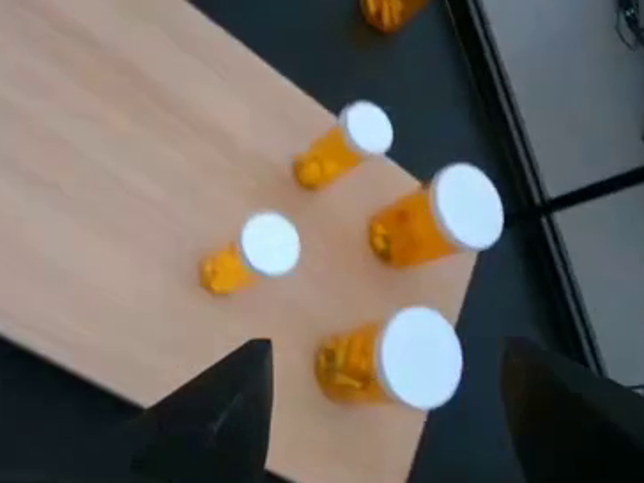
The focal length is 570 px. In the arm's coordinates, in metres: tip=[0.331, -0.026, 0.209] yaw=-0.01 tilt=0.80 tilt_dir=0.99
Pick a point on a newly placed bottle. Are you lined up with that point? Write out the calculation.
Newly placed bottle: at (391, 361)
Spot straight below the gripper: (164, 398)
Error right in the picture ≈ 0.080 m
Error up in the picture ≈ 0.015 m
Picture right, in the arm's axes = (cos(yaw), sin(yaw)) = (cos(-0.01), sin(-0.01)) = (1.000, -0.010)
Picture up, in the arm's axes = (-sin(yaw), cos(yaw)) = (0.010, 1.000)
Move = error right × picture right + error up × picture up = 0.080 × (1.000, -0.010) + 0.015 × (0.010, 1.000) = (0.080, 0.014) m
Target = tip + move = (0.331, -0.026) + (0.080, 0.014) = (0.411, -0.012) m
Length of the move = √(0.080² + 0.014²) = 0.081 m
Lined up (within 0.02 m)? 0.081 ≥ 0.02, so no
